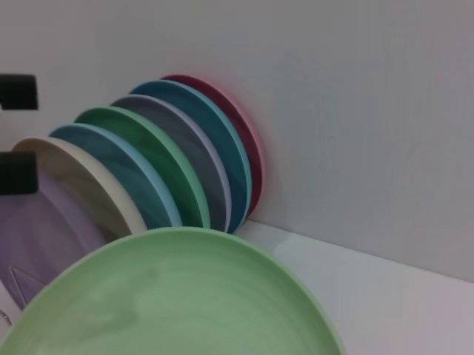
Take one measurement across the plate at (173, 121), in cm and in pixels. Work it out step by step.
Real size ~ 14.5 cm
Edge pixels: (138, 95), (231, 208)
Size in pixels = sqrt((231 - 138)**2 + (208 - 95)**2) = 146 px
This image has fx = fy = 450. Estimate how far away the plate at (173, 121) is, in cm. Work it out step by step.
Distance = focal length * real size / size in pixels = 450 * 14.5 / 146 = 44.7 cm
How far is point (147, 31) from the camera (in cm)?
49.2
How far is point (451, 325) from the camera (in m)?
0.420
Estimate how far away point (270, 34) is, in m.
0.421
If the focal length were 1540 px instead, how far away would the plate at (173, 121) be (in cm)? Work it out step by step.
Distance = focal length * real size / size in pixels = 1540 * 14.5 / 146 = 152.9 cm
